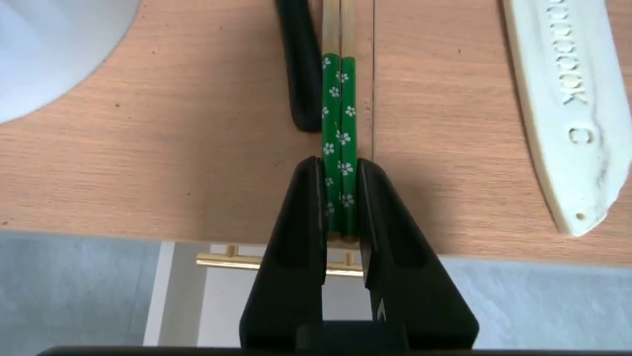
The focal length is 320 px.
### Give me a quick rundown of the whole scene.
Two black gripper fingers are on either side of a pair of chopsticks with green floral ends, above a wooden surface. A black handle lies beside the chopsticks, a white utensil with raised lettering is on the right, and a rounded white object is at the upper left. Below the edge of the wood there's a gold-coloured bar and a grey surface.

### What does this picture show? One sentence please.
A black gripper is around the green, flower-patterned ends of a pair of chopsticks over a wooden surface, with a white utensil to the right and part of a white object at top left.

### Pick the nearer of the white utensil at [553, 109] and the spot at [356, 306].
The white utensil at [553, 109] is nearer the lens.

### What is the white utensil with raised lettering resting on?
The wooden surface

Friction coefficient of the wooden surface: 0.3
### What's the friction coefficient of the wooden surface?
The wooden surface's friction coefficient is 0.3.

